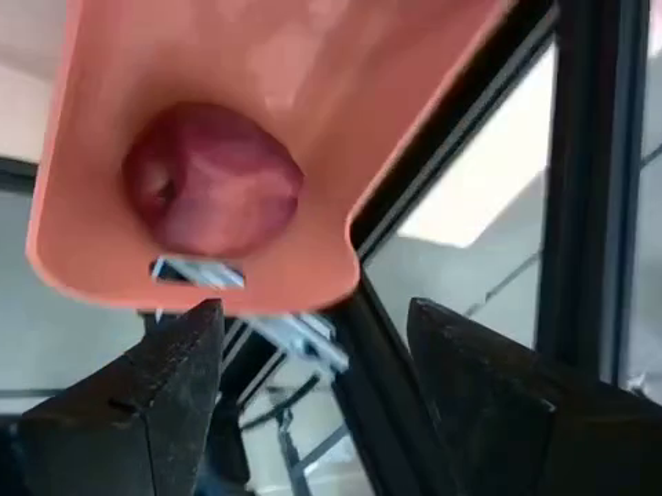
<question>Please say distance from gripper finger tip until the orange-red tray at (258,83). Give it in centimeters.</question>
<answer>about 15.2 cm</answer>
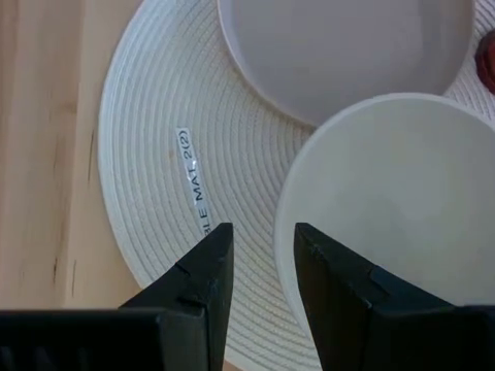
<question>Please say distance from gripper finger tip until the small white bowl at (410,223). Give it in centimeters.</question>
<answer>about 17.1 cm</answer>
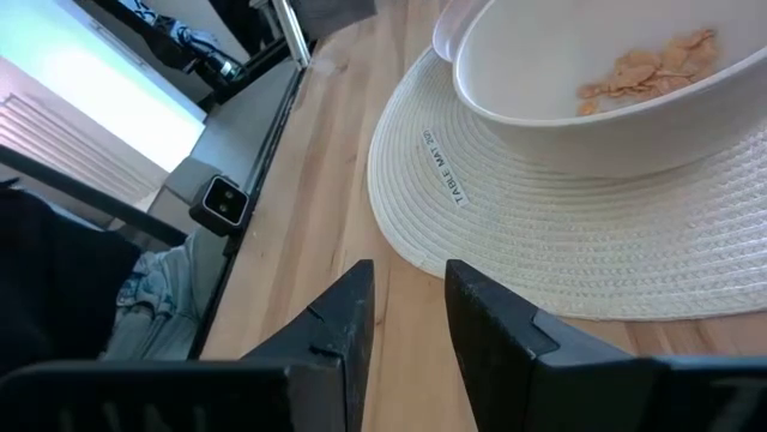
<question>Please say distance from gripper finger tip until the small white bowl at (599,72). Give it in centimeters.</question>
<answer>about 20.2 cm</answer>
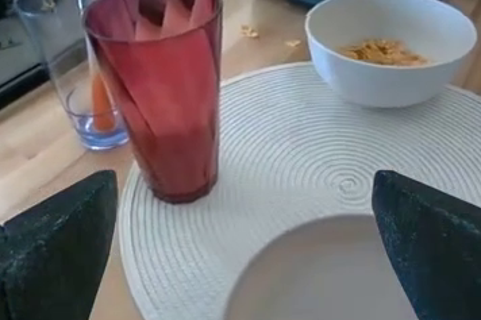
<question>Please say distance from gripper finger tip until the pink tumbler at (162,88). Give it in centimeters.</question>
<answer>about 16.8 cm</answer>
